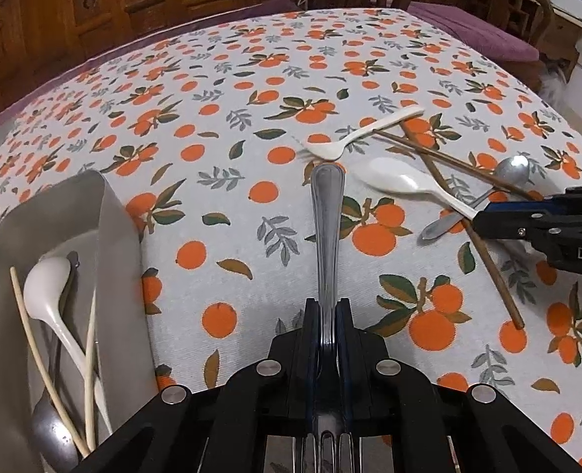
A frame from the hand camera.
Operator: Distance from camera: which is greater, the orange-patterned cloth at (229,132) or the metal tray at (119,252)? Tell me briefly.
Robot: It's the orange-patterned cloth.
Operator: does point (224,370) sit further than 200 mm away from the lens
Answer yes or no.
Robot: No
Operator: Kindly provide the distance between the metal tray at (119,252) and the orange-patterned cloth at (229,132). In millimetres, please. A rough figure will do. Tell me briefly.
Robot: About 151 mm.
